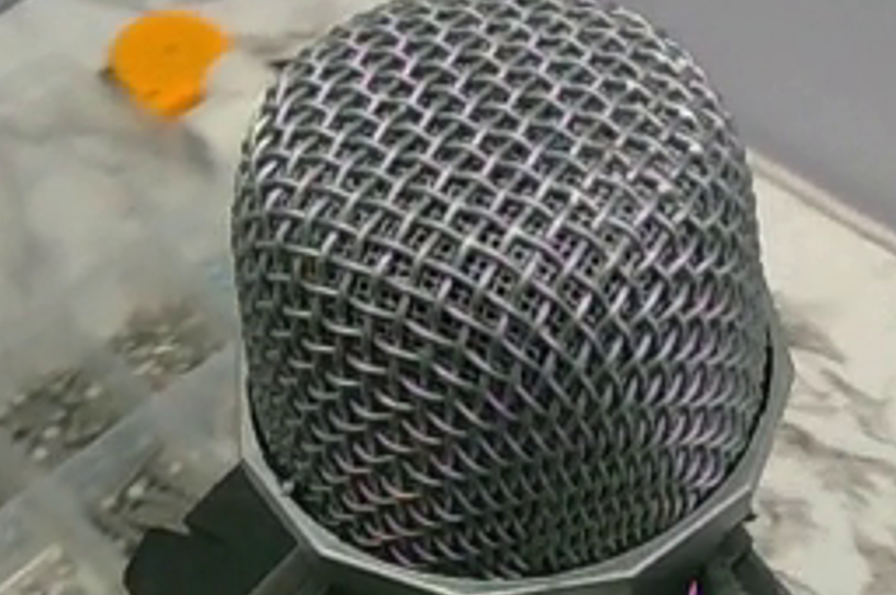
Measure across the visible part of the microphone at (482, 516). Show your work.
Actual size ≈ 3.8 cm
Edge pixels: (288, 526), (750, 503)
Size in pixels = √((750 − 288)² + (526 − 503)²) = 463 px
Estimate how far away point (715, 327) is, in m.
0.11
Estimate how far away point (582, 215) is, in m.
0.10
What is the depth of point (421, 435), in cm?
10.4
